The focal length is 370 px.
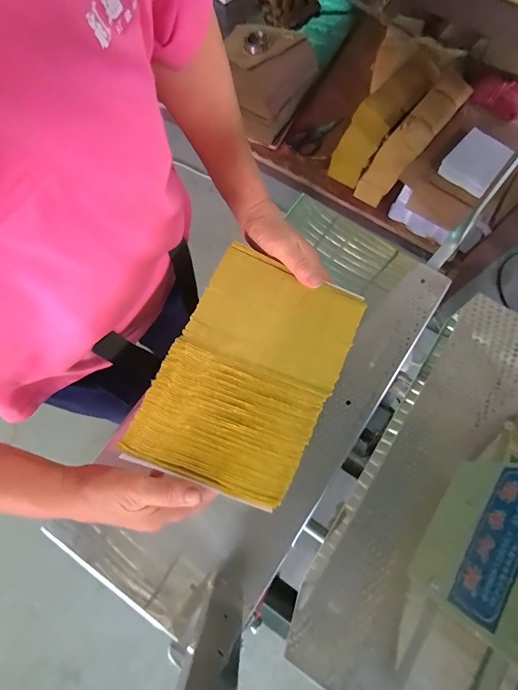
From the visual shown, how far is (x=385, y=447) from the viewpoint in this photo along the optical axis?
0.504 meters

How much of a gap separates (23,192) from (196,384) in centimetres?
22.3

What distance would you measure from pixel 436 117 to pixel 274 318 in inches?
30.76

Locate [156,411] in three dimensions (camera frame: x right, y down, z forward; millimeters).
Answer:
(-98, 64, 356)

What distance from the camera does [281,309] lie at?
38.9cm

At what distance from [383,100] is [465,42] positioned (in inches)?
13.49

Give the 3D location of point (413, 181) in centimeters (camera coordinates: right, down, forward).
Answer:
(34.9, -37.0, 83.8)

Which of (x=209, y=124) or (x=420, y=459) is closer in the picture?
(x=209, y=124)

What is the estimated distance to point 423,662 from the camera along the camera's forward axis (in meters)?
0.660

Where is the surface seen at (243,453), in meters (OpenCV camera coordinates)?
(-0.015, 0.102, 0.348)

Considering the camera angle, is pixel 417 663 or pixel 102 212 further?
pixel 417 663

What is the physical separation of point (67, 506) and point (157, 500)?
7.6 cm

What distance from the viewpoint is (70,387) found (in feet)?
1.724

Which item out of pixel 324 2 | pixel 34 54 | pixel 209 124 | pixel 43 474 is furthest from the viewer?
pixel 324 2

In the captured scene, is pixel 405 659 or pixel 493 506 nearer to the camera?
pixel 493 506

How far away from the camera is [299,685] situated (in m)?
1.065

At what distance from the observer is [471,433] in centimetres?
100.4

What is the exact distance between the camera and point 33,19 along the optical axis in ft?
0.494

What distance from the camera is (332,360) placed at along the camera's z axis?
0.375 m

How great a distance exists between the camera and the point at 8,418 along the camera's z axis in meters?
0.454

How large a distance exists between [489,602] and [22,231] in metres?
0.688

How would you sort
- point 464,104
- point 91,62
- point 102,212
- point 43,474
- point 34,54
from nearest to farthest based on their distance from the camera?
point 34,54, point 91,62, point 102,212, point 43,474, point 464,104

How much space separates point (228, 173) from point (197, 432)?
0.893ft
